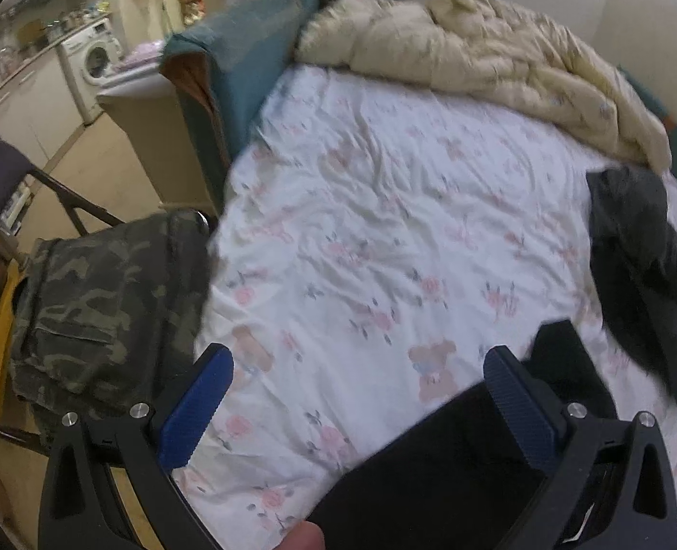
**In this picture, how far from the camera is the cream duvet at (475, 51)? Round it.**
51 cm

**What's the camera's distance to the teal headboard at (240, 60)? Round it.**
30 cm

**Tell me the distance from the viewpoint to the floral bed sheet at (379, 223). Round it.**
36 cm

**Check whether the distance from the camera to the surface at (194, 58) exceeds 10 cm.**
Yes

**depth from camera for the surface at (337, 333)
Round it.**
29 cm

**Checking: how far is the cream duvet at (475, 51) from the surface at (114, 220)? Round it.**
88 cm

